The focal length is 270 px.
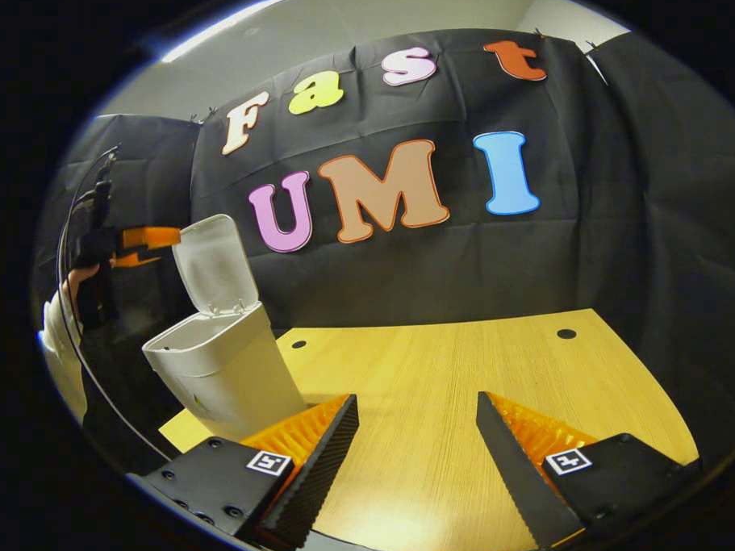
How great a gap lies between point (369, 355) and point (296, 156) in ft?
2.562

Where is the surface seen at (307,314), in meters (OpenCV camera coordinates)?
(-0.228, 0.158, 0.976)

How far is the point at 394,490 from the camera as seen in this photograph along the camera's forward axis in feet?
0.819

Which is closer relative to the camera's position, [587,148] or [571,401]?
[571,401]

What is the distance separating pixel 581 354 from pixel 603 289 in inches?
12.72

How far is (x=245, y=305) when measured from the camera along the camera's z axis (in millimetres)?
435

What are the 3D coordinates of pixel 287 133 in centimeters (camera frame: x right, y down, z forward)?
(-32.1, -60.5, 82.8)

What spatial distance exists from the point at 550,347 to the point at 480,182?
1.737 feet

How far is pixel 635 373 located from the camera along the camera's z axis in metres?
0.282

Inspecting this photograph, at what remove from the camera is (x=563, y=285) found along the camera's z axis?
625 millimetres

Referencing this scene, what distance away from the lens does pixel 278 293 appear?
99.7 centimetres

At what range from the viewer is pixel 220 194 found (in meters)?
0.995

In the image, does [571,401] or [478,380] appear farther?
[478,380]

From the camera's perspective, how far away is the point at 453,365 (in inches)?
21.55

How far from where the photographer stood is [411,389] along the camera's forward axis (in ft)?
1.640

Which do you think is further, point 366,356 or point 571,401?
point 366,356

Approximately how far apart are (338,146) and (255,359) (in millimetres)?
742

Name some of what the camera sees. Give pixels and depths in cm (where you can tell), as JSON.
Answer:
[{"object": "bin", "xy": [227, 378], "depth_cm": 30.5}, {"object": "cable", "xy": [60, 259]}, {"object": "wooden table", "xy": [460, 411], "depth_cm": 39.4}]
